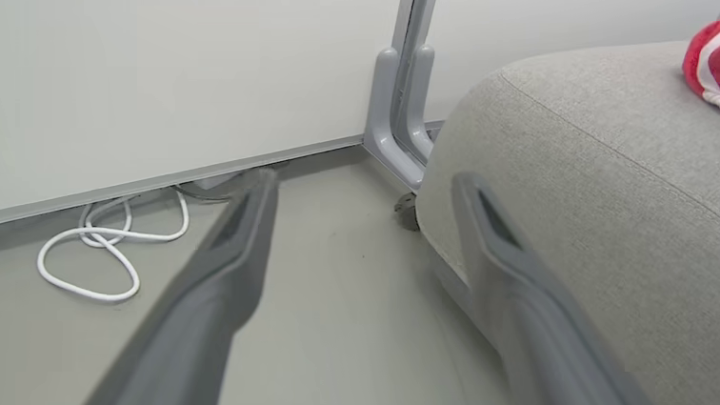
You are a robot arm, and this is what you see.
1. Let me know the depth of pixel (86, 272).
0.629 meters
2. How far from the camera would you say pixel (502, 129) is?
0.453 meters
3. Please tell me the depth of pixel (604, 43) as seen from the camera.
1.004 meters
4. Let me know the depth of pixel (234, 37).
0.593 meters
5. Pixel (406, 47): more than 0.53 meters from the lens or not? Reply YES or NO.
YES
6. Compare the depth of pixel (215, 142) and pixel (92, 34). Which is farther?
pixel (215, 142)
